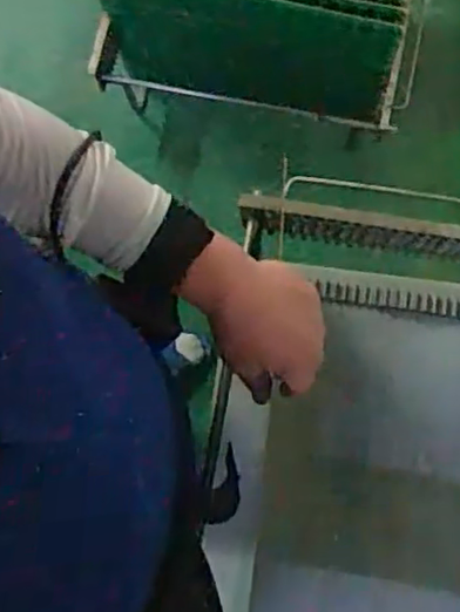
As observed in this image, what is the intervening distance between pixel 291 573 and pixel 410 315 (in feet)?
1.257

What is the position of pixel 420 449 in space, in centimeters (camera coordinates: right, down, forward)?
(26.2, 19.6, 101.7)

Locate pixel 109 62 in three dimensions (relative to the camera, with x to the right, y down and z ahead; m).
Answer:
(-0.241, -0.488, 1.451)

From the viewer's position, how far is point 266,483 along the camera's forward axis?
1.050 meters

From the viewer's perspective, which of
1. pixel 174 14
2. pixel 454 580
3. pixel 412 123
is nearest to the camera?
pixel 454 580

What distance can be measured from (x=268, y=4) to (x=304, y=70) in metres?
0.161

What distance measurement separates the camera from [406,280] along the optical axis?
1033mm

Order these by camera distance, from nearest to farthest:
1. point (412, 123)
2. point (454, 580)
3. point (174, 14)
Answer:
1. point (454, 580)
2. point (174, 14)
3. point (412, 123)

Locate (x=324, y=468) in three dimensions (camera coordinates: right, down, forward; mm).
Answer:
(133, 225, 1042)

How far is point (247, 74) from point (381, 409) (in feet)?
2.460

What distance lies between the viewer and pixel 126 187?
1.703 ft

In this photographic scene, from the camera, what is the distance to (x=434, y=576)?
3.192ft

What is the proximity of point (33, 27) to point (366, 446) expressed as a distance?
1335 mm

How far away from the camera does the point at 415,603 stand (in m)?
0.968

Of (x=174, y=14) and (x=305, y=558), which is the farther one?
(x=174, y=14)

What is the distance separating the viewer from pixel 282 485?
1.047 m

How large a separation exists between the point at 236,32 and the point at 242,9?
0.198ft

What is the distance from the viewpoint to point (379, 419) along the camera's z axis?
1038mm

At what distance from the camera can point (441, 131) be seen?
1659 mm

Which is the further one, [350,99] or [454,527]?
[350,99]

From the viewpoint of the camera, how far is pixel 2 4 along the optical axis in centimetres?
179.5

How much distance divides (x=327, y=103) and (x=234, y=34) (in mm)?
230

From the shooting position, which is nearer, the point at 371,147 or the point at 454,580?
the point at 454,580
